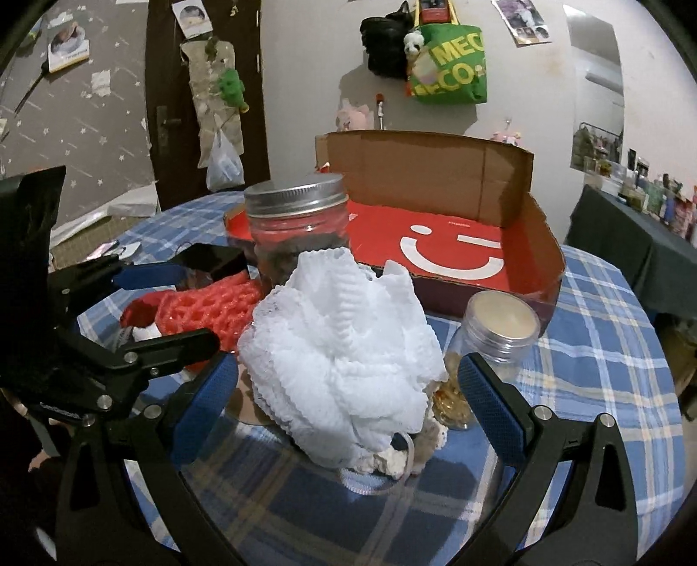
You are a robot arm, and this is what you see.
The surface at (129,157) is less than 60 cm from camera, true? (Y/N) N
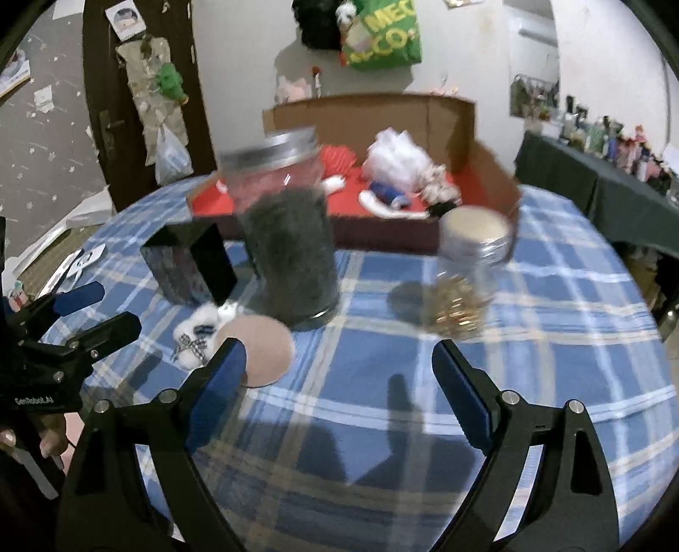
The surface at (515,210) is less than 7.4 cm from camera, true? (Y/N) N
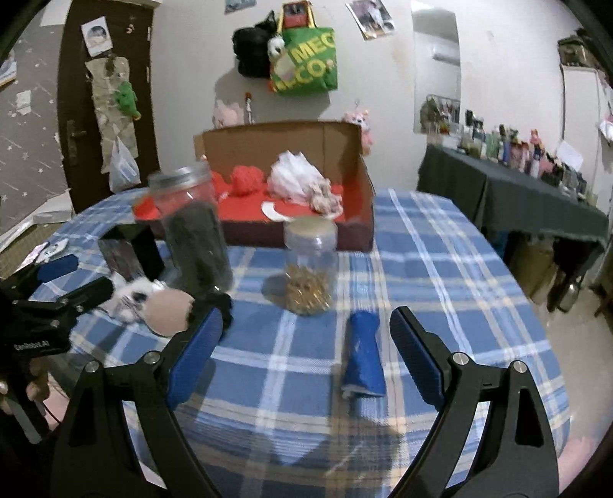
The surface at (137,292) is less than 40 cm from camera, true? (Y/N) Y
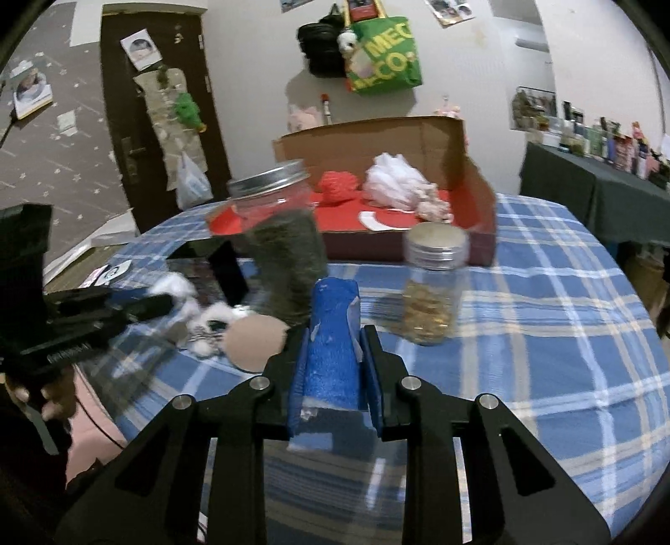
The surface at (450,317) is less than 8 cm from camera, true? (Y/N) N
